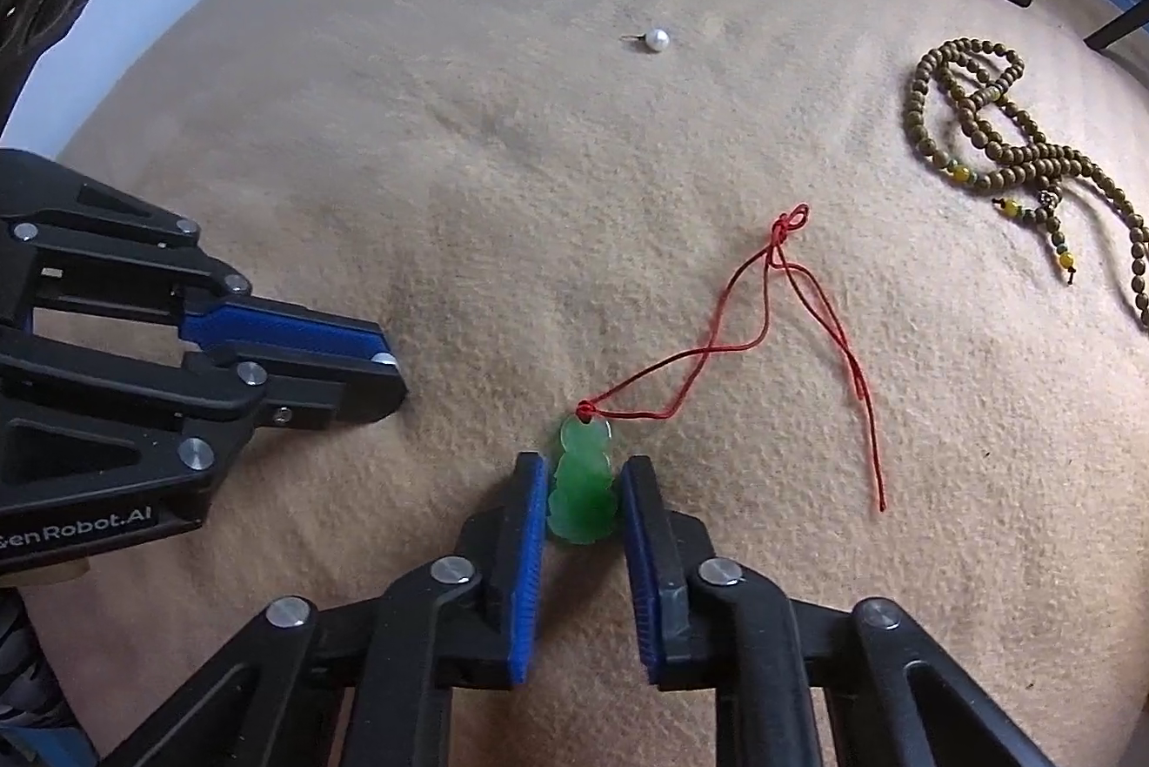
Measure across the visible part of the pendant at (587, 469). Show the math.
Physical span ≈ 3.0 cm
Opposite edges: (578, 545), (594, 419)
Apparent span = √((594 − 578)² + (545 − 419)²) = 127 px
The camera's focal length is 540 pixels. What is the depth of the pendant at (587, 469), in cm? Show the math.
Depth = focal length × physical span ÷ apparent span = 540 × 3.0 ÷ 127 = 12.8 cm
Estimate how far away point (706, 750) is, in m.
0.091
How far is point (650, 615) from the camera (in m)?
0.073
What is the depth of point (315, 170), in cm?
17.8
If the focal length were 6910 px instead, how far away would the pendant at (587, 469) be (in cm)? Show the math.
Depth = focal length × physical span ÷ apparent span = 6910 × 3.0 ÷ 127 = 163.2 cm
